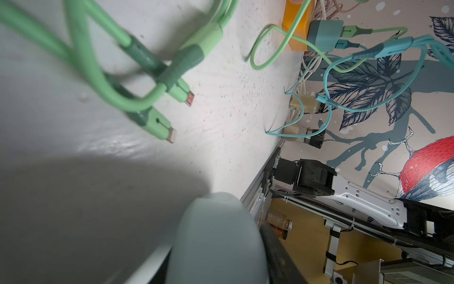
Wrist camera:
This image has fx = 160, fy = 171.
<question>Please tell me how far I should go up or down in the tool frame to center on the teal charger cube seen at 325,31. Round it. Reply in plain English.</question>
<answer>The TCP, moving up or down in the gripper's frame to center on the teal charger cube seen at 325,31, needs to go 5in up.</answer>
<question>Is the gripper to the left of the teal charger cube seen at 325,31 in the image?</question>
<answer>Yes.</answer>
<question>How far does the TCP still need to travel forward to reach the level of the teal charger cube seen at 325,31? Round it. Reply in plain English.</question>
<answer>The fingertips would draw level with the teal charger cube seen at 325,31 after a forward move of 9in.</answer>
